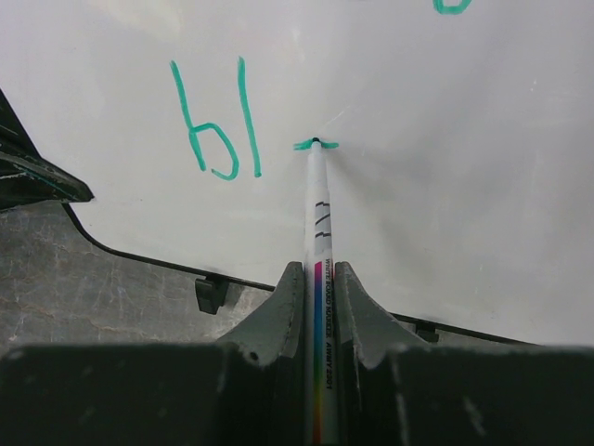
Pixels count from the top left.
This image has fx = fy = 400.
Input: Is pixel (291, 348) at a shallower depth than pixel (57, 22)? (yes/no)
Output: yes
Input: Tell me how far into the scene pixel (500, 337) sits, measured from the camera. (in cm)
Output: 24.4 cm
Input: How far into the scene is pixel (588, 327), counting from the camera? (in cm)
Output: 21.3 cm
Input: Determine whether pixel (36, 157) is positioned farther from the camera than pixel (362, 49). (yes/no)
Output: yes
